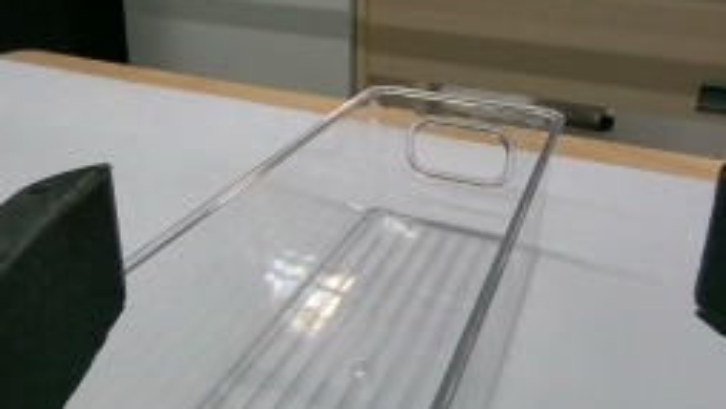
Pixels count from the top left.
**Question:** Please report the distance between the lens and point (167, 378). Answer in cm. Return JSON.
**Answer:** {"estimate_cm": 20.8}

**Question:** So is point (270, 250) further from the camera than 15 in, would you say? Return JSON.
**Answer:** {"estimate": false}

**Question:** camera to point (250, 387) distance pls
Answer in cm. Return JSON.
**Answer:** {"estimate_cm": 23.4}

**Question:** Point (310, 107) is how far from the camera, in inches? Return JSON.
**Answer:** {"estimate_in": 22.4}

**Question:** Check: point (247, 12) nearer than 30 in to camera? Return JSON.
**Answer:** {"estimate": false}

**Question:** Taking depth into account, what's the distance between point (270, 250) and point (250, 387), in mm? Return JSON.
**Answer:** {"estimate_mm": 53}

